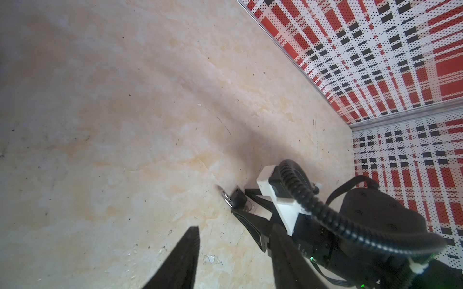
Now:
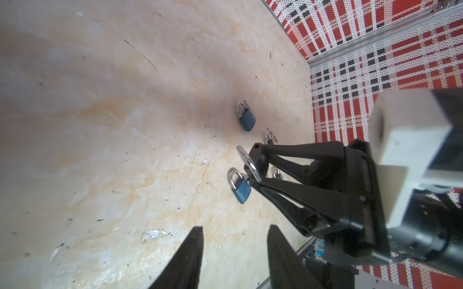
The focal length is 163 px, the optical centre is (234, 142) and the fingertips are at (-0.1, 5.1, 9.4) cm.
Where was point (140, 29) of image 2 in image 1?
[226, 110]
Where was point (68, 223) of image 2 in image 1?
[169, 233]
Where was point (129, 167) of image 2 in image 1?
[205, 202]
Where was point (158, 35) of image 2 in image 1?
[235, 113]
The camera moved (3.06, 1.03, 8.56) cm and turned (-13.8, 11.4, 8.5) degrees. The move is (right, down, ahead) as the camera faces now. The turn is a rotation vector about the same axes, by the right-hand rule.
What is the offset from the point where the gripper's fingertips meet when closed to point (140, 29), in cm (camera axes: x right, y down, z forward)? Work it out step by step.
Match in image 1: (226, 110)
Lens distortion: small
Without the rotation = (226, 110) rotated by (13.8, -11.4, -8.5) degrees = (182, 69)
Shift in x = 182 - 140 = 42 px
Pixels from centre = 182 - 234 = -52 px
Depth = (focal length · move right - pixels from centre · move ahead) / shift = (163 · 3.06 - (-52) · 8.56) / 42 = (498.78 - (-445.12)) / 42 = 943.9 / 42 = 22.5 cm
Right of the camera ≈ -13.1 cm
Down from the camera ≈ -14.6 cm
From the fingertips = (right, down, depth) - fingertips = (-13.1, -14.6, 22.5) - (-0.1, 5.1, 9.4) = (-13.0, -19.7, 13.1) cm
Between the fingers? no
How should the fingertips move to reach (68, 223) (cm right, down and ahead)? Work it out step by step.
Match in image 1: (169, 233)
Lens distortion: small
Without the rotation = (169, 233) rotated by (13.8, -11.4, -8.5) degrees = (149, 203)
Shift in x = 149 - 68 = 81 px
Pixels from centre = 149 - 234 = -85 px
Depth = (focal length · move right - pixels from centre · move ahead) / shift = (163 · 3.06 - (-85) · 8.56) / 81 = (498.78 - (-727.6)) / 81 = 1226.38 / 81 = 15.1 cm
Right of the camera ≈ -15.5 cm
Down from the camera ≈ 7.0 cm
From the fingertips = (right, down, depth) - fingertips = (-15.5, 7.0, 15.1) - (-0.1, 5.1, 9.4) = (-15.4, 1.9, 5.7) cm
Between the fingers? no
